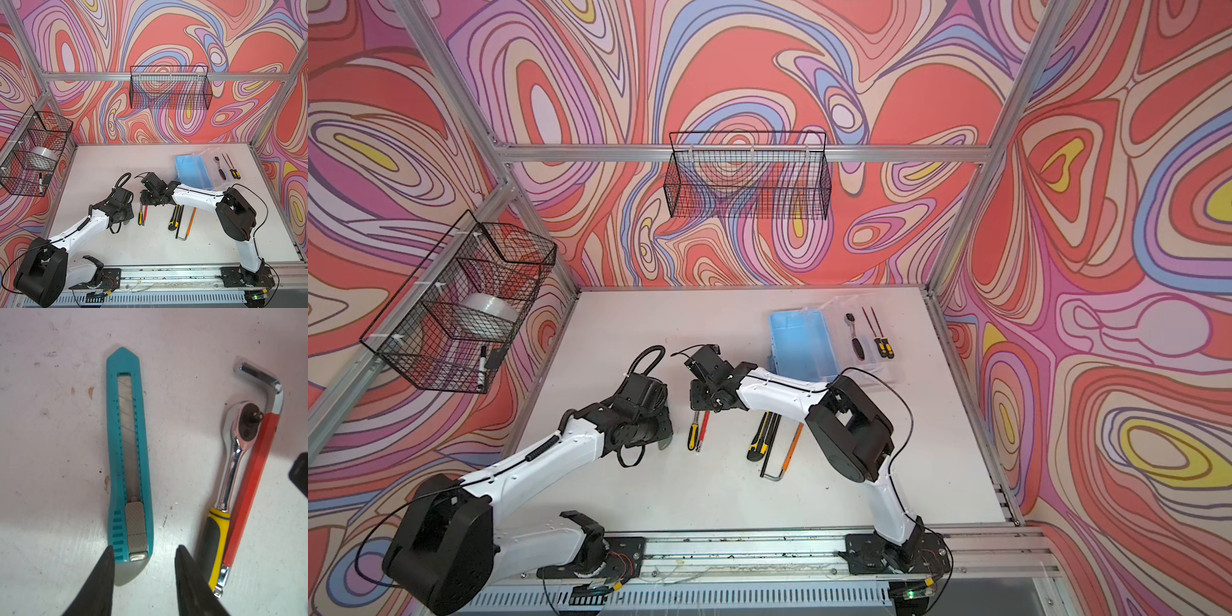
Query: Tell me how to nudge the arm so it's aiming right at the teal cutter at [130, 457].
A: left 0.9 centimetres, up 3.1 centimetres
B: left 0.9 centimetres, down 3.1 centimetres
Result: A: left 0.9 centimetres, up 3.1 centimetres
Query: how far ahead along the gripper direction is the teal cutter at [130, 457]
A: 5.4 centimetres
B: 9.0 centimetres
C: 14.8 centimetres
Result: A: 5.4 centimetres
